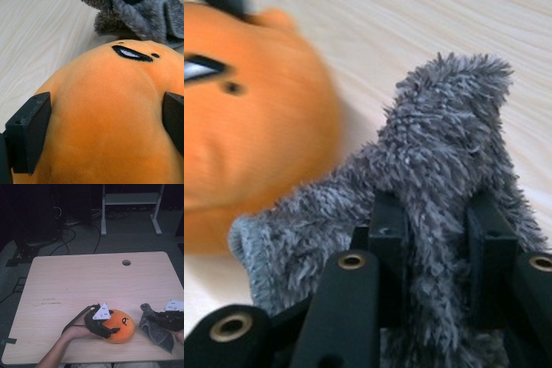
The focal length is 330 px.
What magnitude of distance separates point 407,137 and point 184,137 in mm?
88

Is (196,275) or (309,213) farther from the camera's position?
(196,275)

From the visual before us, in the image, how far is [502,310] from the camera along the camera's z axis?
0.234ft

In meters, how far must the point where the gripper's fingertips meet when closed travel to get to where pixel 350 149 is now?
0.110

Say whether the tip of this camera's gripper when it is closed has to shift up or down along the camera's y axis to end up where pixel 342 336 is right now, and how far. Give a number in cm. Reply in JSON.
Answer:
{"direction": "down", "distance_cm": 1.7}

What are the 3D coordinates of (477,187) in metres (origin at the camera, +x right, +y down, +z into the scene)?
(0.030, 0.001, 0.090)

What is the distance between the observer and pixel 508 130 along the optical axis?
206 mm

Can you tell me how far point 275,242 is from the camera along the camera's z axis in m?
0.097

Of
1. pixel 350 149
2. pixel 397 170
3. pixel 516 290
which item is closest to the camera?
pixel 516 290

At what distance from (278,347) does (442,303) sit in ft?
0.122

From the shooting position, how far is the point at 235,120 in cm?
13.6

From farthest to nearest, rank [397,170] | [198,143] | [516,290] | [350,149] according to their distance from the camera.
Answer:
[350,149] > [198,143] > [397,170] > [516,290]

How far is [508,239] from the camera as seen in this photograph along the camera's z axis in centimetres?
6.9

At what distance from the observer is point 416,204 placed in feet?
0.279

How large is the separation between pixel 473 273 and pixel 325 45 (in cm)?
26.2

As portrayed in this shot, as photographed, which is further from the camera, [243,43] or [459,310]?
[243,43]

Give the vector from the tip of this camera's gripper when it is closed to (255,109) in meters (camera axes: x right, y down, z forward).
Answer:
(-0.063, -0.037, 0.027)

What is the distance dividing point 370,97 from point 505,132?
0.320 feet

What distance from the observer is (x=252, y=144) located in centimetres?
13.6

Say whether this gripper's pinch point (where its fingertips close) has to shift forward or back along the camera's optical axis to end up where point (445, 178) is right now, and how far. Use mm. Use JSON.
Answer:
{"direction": "back", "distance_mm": 26}

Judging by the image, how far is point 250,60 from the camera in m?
0.147

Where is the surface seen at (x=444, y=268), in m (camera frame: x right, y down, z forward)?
(0.018, 0.021, 0.079)

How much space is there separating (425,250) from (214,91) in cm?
10.9

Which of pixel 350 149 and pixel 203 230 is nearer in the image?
pixel 203 230

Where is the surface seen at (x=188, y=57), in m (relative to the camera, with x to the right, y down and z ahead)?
(-0.075, -0.053, 0.145)

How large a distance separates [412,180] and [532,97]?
17.9 centimetres

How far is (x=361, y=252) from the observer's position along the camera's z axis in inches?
2.85
